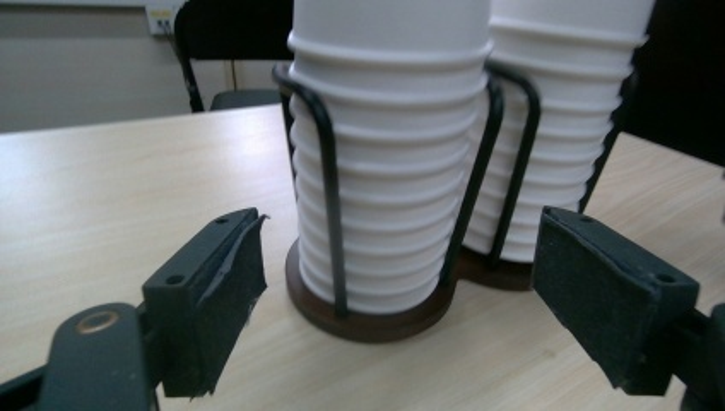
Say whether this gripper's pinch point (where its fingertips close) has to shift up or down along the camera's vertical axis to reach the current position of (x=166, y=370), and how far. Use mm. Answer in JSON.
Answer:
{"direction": "down", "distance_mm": 23}

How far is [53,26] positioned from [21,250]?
1.29m

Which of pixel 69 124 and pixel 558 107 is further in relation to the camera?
pixel 69 124

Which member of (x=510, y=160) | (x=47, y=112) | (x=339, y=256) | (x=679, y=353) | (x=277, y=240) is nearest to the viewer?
(x=679, y=353)

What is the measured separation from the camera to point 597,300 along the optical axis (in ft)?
0.25

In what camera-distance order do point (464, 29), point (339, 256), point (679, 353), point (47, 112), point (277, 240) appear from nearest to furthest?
point (679, 353)
point (464, 29)
point (339, 256)
point (277, 240)
point (47, 112)

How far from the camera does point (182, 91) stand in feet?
4.54

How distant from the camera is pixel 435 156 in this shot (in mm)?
154

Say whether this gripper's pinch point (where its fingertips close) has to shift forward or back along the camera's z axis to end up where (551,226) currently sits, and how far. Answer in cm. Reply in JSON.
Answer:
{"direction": "back", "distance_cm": 2.2}

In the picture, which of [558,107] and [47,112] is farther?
[47,112]

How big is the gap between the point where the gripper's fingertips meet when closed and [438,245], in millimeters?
87

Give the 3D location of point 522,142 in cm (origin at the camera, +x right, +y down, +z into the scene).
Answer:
(8.1, -3.2, 18.9)

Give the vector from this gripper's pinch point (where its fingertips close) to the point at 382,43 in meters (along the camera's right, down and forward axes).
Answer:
(-0.003, -0.063, 0.013)

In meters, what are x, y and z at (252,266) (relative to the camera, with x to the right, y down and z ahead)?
(-0.027, 0.015, 0.092)

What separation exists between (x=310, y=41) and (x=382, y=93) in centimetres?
3.4

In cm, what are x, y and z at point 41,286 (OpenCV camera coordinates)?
(-19.0, 4.8, 21.7)

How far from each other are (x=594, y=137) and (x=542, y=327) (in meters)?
0.11

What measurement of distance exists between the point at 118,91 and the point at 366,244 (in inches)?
57.93

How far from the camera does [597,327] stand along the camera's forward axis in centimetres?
7.7

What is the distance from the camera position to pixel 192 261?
0.07 meters

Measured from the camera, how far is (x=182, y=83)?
1369 mm

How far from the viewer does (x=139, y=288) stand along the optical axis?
8.70 inches

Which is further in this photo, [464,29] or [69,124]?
[69,124]

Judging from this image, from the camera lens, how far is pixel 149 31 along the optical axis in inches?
49.08

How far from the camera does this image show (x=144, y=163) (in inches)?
13.84

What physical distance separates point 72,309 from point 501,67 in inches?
10.37

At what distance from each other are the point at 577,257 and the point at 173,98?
1560mm
